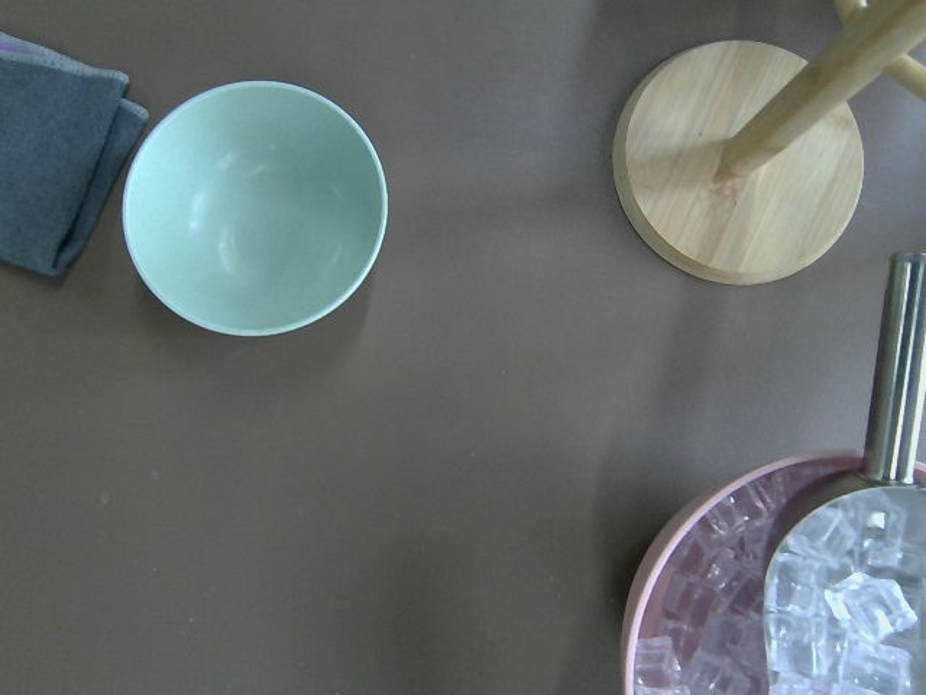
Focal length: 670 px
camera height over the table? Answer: 0.391 m.
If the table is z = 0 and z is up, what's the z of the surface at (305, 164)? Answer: 0.018 m.
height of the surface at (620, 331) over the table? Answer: 0.000 m.
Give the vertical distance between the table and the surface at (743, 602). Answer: 0.058 m.
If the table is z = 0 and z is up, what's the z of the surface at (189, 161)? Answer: 0.036 m.
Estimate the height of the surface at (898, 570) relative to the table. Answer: 0.089 m.
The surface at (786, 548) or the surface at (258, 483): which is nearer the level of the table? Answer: The surface at (258, 483).
